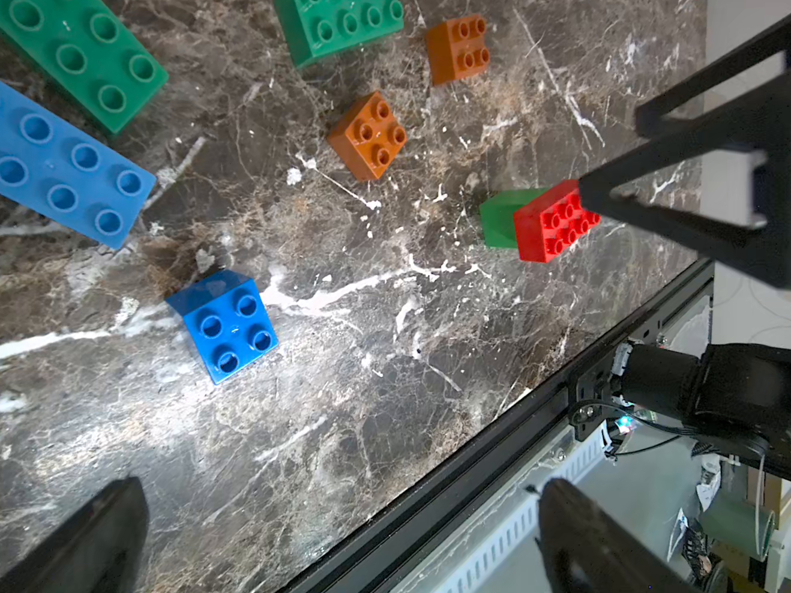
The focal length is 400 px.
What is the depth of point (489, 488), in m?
0.35
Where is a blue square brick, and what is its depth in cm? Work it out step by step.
Pixel: (227, 324)
Endpoints: (193, 340), (262, 300)
Size in pixels = √((262 − 193)² + (340 − 300)²) = 80 px
True size ≈ 3.1 cm
Depth = focal length × true size ÷ size in pixels = 400 × 3.1 ÷ 80 = 15.5 cm
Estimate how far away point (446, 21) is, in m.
0.27
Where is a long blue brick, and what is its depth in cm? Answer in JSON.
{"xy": [35, 159], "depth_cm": 14.1}
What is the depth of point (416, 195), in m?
0.27
